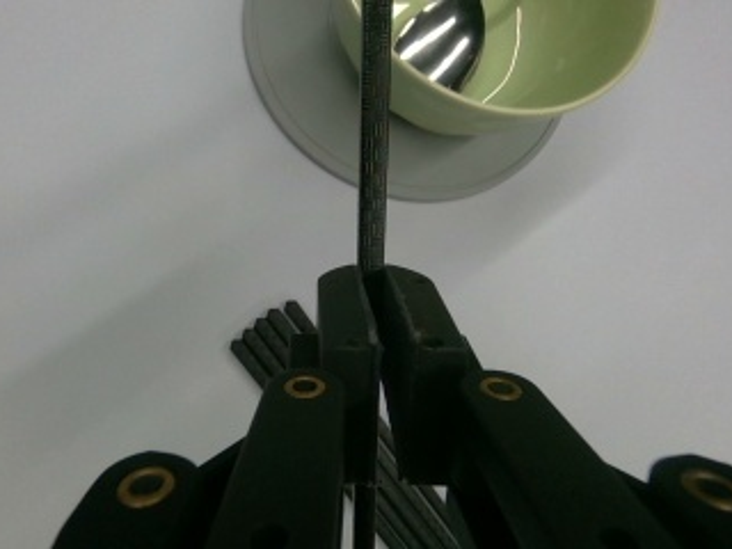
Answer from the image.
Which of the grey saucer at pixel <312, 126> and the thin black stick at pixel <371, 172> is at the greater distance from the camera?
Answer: the grey saucer
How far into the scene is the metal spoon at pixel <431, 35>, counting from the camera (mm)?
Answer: The camera is 198 mm from the metal spoon at pixel <431, 35>.
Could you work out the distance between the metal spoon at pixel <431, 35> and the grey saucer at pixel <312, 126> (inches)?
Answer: roughly 2.4 in
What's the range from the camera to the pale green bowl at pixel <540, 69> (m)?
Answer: Around 0.224 m.
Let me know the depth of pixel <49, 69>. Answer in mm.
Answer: Estimated at 196 mm.
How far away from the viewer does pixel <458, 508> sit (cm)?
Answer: Close to 7.4 cm.
